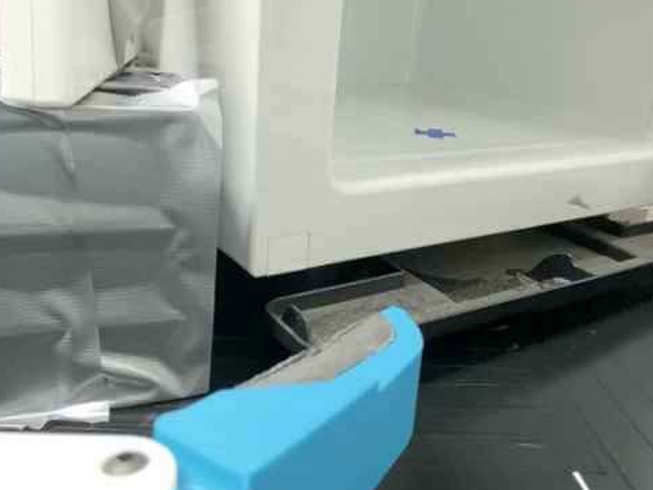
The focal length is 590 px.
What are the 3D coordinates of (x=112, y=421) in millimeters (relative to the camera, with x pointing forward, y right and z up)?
(225, -81, -67)

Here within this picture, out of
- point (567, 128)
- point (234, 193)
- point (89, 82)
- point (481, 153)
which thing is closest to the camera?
point (89, 82)

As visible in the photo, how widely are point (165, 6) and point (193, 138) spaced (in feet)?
0.327

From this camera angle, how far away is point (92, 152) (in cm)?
19.1

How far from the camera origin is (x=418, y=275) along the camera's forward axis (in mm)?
313

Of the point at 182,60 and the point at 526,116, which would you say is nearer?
the point at 182,60

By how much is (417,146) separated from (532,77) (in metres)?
0.177

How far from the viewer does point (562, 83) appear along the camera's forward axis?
17.01 inches

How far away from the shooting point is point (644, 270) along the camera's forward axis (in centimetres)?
34.3

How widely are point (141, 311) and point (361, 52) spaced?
0.388 metres

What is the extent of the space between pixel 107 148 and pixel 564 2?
0.359 meters

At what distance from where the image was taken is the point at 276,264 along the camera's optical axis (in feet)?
0.802

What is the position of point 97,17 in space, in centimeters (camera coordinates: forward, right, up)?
(19.8, -7.6, 7.6)

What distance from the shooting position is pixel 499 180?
0.297 meters

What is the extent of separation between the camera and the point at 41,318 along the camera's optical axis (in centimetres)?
20.8

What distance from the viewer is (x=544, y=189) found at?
0.318 meters

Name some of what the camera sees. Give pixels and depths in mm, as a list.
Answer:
- silver-taped block (59, 255): 201 mm
- stand leg (53, 17): 173 mm

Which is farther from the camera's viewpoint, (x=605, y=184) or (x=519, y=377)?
(x=605, y=184)
